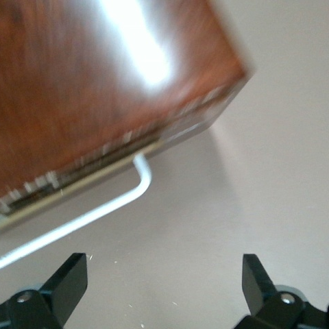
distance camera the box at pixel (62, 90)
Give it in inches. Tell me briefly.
Relative to the camera, the box at pixel (62, 90) sits at a depth of 6.6 inches.
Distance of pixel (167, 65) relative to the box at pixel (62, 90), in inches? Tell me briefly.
The estimated distance from pixel (167, 65) to the box at pixel (62, 90) is 2.6 inches.
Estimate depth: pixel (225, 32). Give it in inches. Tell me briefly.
From the lens, pixel (225, 32) is about 6.5 inches away.
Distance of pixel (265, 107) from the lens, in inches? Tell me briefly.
Pixel (265, 107) has a depth from the camera of 14.7 inches.
